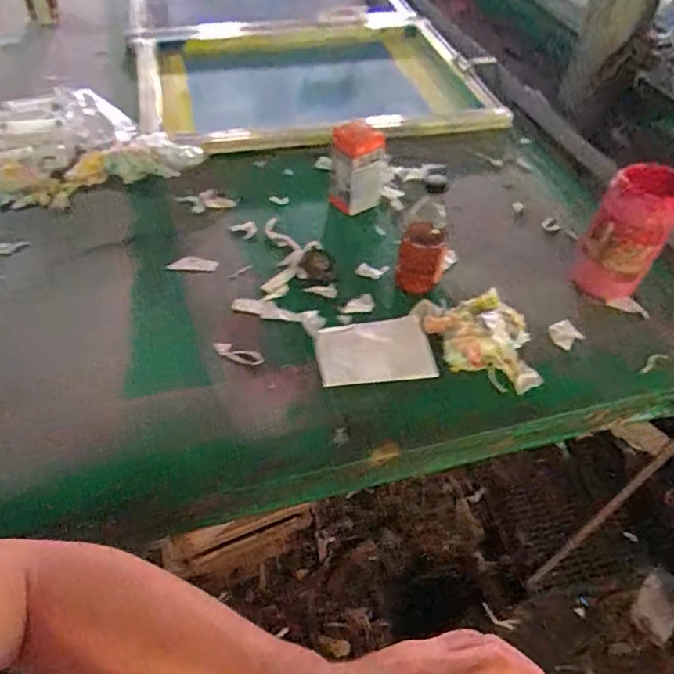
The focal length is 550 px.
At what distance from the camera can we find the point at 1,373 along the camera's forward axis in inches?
28.36

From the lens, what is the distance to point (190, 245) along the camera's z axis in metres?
0.901

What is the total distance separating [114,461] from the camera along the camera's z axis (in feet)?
2.130

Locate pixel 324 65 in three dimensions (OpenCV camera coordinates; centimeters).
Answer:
(-3.7, -67.0, 144.4)

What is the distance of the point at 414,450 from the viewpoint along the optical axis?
68.0cm

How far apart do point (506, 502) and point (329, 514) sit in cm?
51.6

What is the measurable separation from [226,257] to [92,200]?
0.289m

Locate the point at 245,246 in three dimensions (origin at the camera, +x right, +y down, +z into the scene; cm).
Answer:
(-15.3, -14.6, 91.3)

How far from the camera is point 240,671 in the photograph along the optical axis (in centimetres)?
35.6

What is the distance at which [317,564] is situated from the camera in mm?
1406

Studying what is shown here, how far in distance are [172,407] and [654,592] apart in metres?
1.432

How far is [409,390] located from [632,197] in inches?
15.13

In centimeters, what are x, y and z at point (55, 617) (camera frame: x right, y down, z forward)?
(-19.1, 18.9, 33.9)

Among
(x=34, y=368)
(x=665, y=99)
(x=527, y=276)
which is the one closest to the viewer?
(x=34, y=368)

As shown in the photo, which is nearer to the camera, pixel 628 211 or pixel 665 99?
pixel 628 211

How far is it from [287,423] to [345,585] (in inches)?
36.27

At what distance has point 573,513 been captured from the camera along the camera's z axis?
155.3cm

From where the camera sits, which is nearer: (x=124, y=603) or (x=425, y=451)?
(x=124, y=603)

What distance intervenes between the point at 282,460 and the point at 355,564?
906 mm

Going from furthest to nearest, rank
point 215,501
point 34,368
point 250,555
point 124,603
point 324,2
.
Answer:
point 324,2
point 250,555
point 34,368
point 215,501
point 124,603

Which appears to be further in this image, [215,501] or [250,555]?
[250,555]

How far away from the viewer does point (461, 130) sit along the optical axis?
1.174 m

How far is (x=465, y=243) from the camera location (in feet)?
3.165
